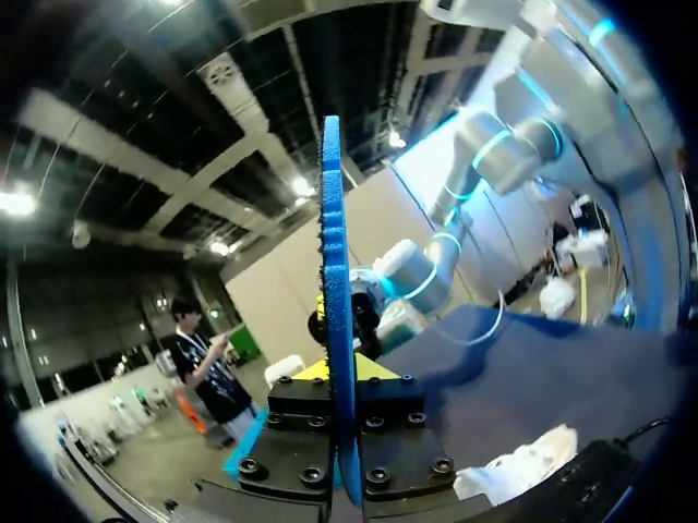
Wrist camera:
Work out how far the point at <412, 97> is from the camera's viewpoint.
15.8 ft
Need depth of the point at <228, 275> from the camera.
23.1 ft
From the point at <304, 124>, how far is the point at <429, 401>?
18.2 ft
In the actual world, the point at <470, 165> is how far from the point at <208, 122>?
15.6 ft
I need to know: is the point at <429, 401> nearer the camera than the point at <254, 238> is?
Yes
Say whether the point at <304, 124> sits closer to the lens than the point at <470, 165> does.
No
